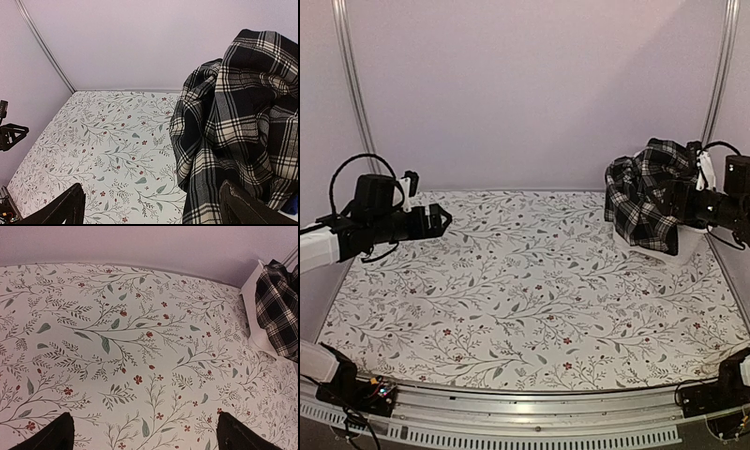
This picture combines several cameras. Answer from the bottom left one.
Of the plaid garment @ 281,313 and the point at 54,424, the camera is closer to the point at 54,424.
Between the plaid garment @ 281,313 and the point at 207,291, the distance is 0.26 m.
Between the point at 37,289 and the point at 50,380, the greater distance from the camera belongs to the point at 37,289.
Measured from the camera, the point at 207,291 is 0.54 m away.
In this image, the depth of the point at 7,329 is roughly 0.26 m.
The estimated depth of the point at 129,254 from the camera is 0.45 m.
